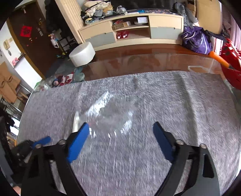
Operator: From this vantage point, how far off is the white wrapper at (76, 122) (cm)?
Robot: About 21.5 centimetres.
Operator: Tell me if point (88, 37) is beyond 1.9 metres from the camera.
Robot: No.
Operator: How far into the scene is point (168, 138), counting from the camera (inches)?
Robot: It's about 2.9 inches away.
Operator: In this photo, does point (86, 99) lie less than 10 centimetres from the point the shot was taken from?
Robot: No.
